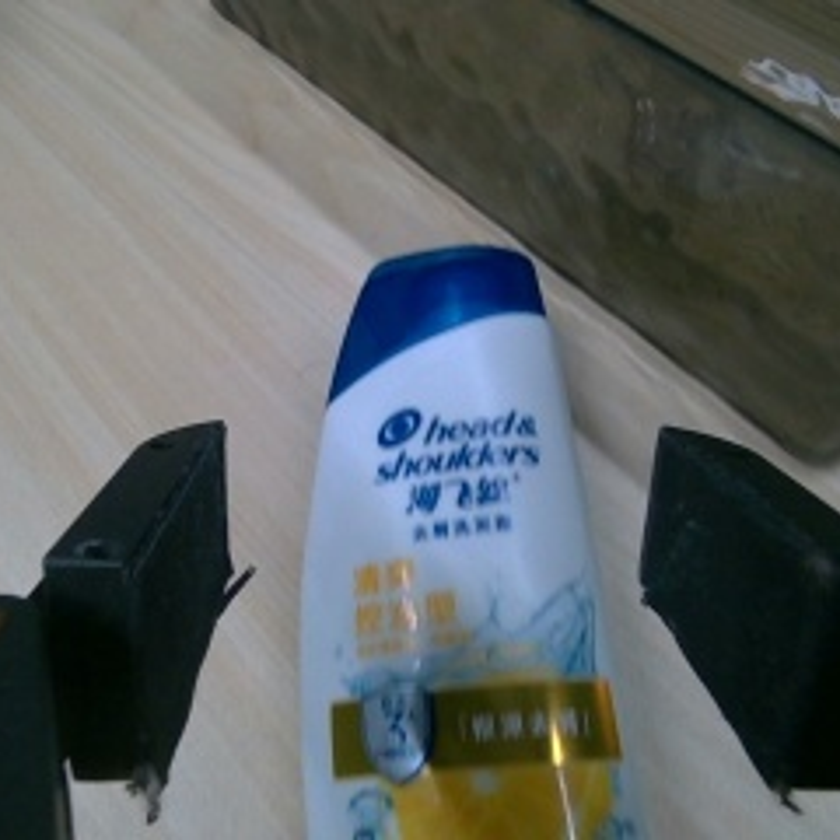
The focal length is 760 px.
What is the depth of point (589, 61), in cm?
15.4
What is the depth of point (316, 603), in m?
0.149
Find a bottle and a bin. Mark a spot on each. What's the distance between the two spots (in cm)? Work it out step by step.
Bottle: pixel (453, 404), depth ≈ 15.6 cm
Bin: pixel (708, 194), depth ≈ 15.1 cm
Difference across the image ≈ 6.6 cm
Depth difference = 15.6 − 15.1 = 0.5 cm
Straight-line distance = √(difference across the image² + depth difference²) = √(6.6² + 0.5²) = 6.6 cm
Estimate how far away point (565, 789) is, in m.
0.122
